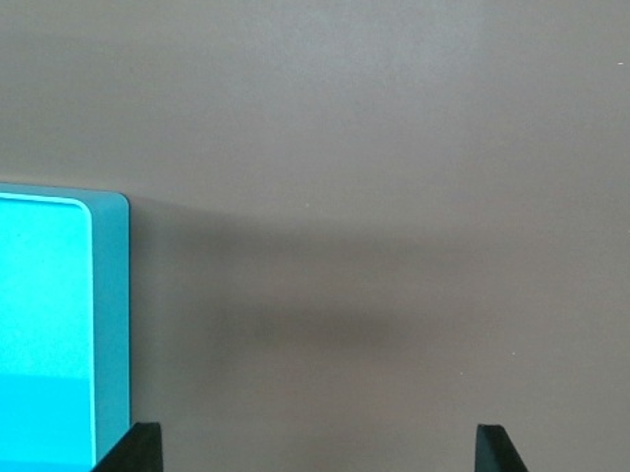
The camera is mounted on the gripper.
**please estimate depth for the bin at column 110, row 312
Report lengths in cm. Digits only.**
48.6

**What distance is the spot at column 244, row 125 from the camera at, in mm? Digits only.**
510

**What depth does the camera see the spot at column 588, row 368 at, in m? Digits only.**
0.543

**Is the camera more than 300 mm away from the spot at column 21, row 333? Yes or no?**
Yes

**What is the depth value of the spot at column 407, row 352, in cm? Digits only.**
54.9

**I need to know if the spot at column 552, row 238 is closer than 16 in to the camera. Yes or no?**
No

